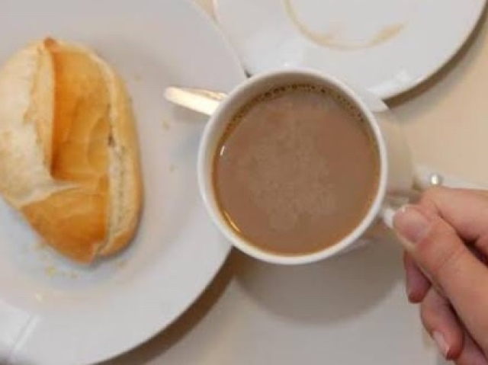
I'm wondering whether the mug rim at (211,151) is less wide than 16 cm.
yes
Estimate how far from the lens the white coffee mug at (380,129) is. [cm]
59.4 cm
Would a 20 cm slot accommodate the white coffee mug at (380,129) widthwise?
yes
